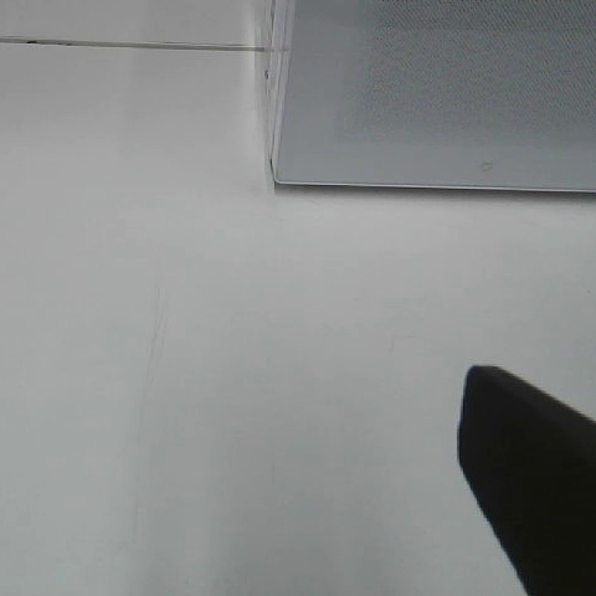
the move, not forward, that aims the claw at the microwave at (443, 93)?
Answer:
0.175 m right; 0.032 m up
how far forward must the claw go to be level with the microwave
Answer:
around 0.384 m
